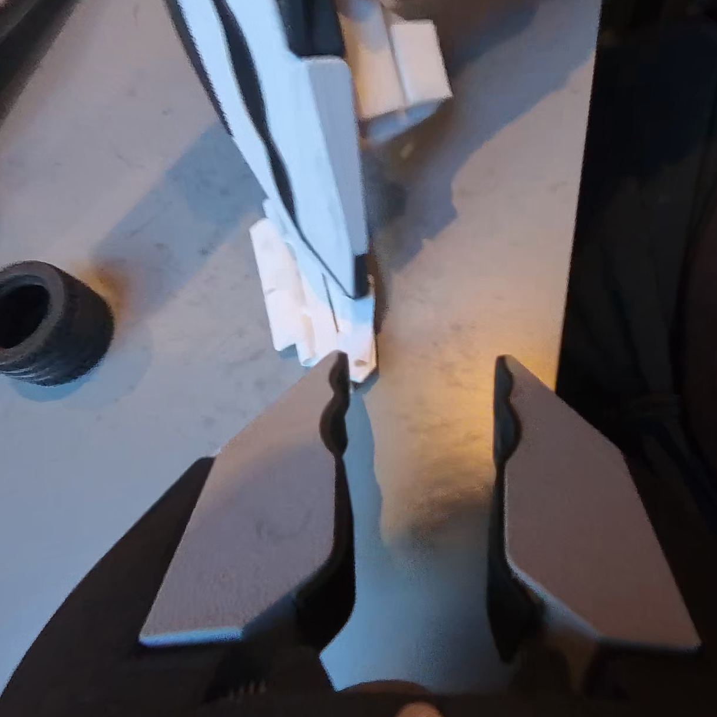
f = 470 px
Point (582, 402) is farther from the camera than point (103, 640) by 8.5 inches.
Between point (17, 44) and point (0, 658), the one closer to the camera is point (0, 658).
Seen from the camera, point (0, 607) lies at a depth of 6.8 inches.
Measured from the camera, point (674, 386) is 9.5 inches away.
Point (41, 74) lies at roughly 11.0 inches from the camera.
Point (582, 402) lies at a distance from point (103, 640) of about 11.0 inches.
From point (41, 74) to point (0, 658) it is 10.5 inches.
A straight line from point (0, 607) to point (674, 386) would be 12.3 inches long.
